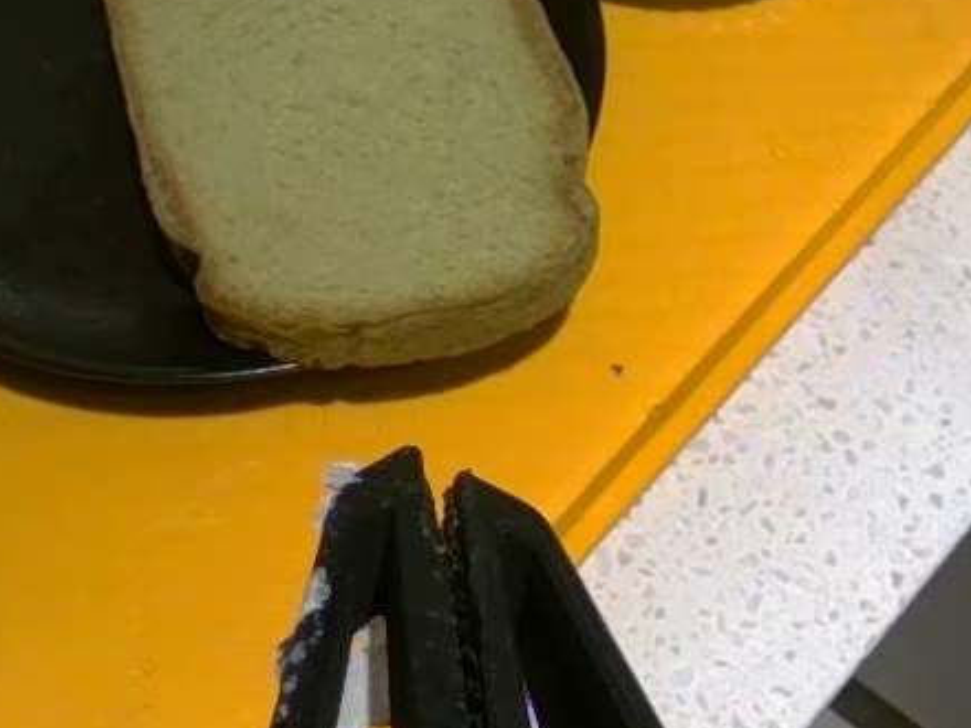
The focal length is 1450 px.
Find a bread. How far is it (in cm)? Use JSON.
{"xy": [356, 111], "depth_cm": 34.8}
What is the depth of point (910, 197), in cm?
36.8
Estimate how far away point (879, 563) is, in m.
0.324
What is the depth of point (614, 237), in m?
0.363
